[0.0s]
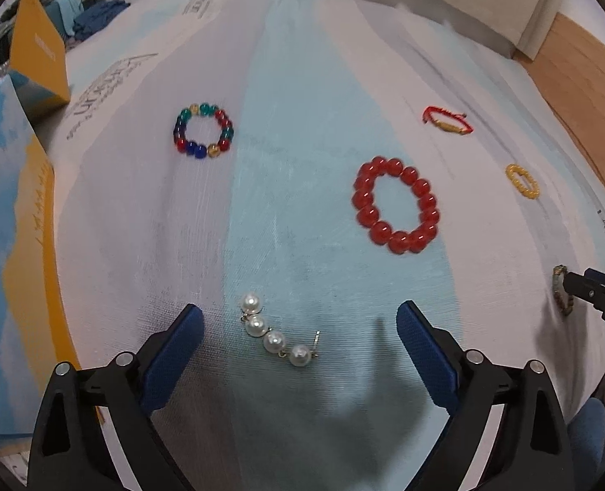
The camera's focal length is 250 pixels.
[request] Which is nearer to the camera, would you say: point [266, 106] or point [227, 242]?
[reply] Point [227, 242].
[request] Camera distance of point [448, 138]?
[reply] Roughly 237 mm.
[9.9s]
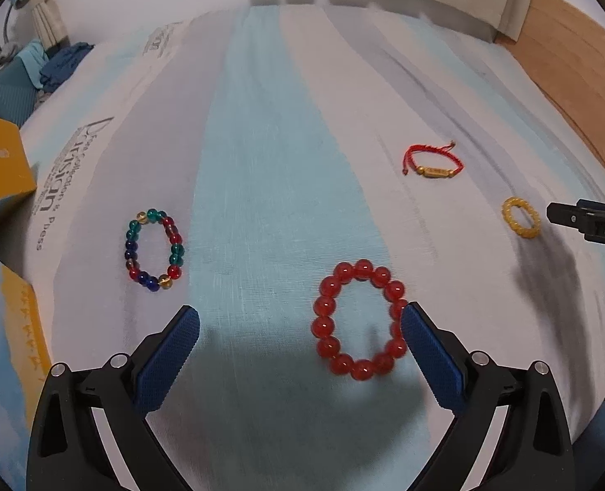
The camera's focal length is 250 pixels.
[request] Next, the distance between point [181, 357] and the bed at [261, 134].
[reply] Roughly 235 mm.
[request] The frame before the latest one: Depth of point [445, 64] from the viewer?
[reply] Roughly 443 mm.
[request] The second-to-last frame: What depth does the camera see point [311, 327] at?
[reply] Roughly 129 mm.
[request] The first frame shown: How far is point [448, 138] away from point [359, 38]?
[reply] Roughly 374 mm.
